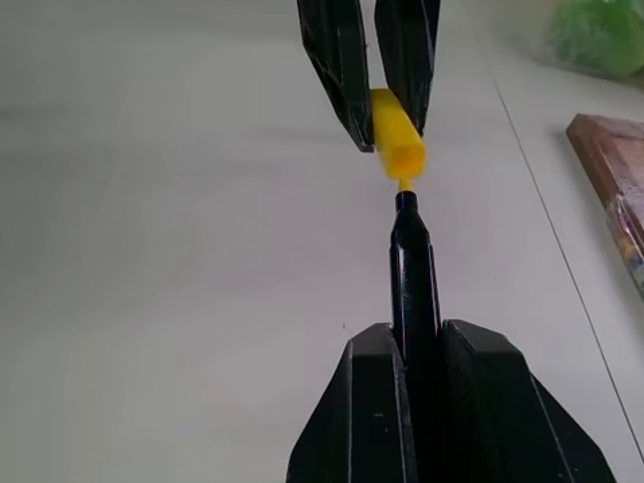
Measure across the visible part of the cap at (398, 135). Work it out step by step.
True size ≈ 1.1 cm
Edge pixels: (376, 145), (415, 129)
Apparent size = sqrt((415 - 376)^2 + (145 - 129)^2) = 42 px
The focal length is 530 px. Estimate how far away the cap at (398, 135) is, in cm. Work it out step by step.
Distance from the camera = focal length * true size / apparent size = 530 * 1.1 / 42 = 13.9 cm
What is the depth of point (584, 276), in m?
0.321
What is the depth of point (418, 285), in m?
0.099
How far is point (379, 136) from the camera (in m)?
0.141
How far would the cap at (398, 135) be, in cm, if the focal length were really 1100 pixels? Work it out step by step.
Distance from the camera = focal length * true size / apparent size = 1100 * 1.1 / 42 = 28.8 cm
